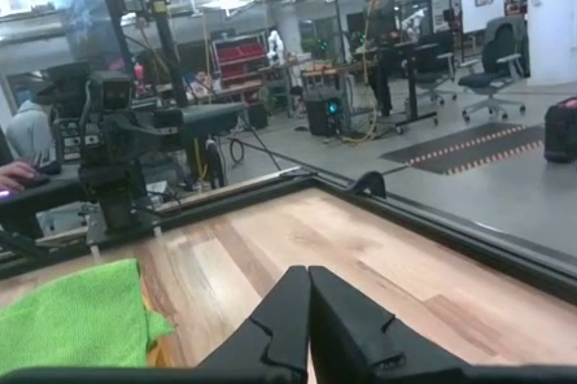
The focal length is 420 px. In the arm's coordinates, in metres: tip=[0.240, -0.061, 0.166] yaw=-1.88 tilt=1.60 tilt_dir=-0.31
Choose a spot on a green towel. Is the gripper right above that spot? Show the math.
Green towel: at (81, 323)
Where the gripper would land: below the image
Offset right in the image ≈ -0.174 m
Offset up in the image ≈ 0.185 m
Image right, in the arm's axes = (cos(yaw), sin(yaw)) = (cos(-1.88), sin(-1.88)) = (-0.304, -0.953)
Image up, in the arm's axes = (-sin(yaw), cos(yaw)) = (0.953, -0.304)
Move = offset right × image right + offset up × image up = -0.174 × (-0.304, -0.953) + 0.185 × (0.953, -0.304) = (0.229, 0.110) m
Goal = tip + move = (0.240, -0.061) + (0.229, 0.110) = (0.469, 0.049) m
Distance to move = √(0.229² + 0.110²) = 0.254 m
Lined up (within 0.02 m)? 0.254 ≥ 0.02, so no
